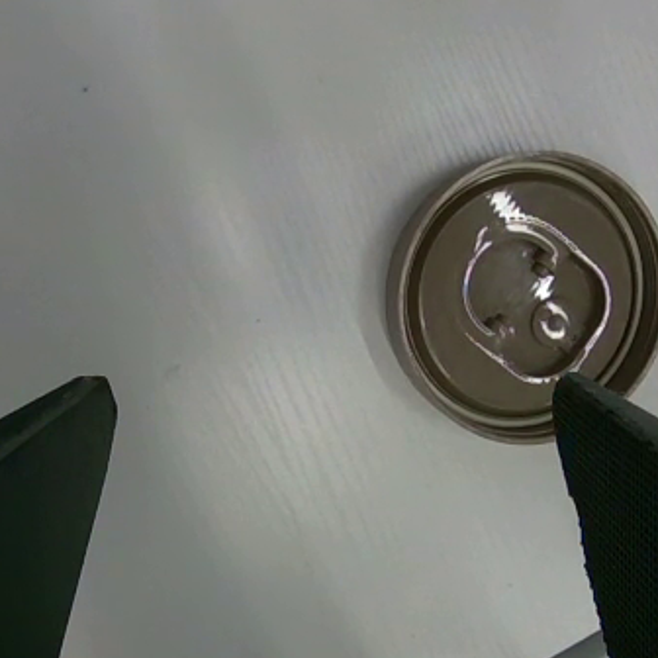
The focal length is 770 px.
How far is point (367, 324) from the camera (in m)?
0.302
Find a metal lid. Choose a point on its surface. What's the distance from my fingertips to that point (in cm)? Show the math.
Where the fingertips would meet: at (326, 395), depth ≈ 14.9 cm
Metal lid: at (531, 267), depth ≈ 30.8 cm
Forward = object depth − fingertip depth = 30.8 − 14.9 = 15.9 cm
Right of the fingertips ≈ 8.4 cm
Down from the fingertips ≈ -3.1 cm
Total distance = √(forward² + right² + down²) = √(15.9² + 8.4² + (-3.1)²) = 18.2 cm
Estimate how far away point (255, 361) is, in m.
0.295
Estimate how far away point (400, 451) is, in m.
0.312
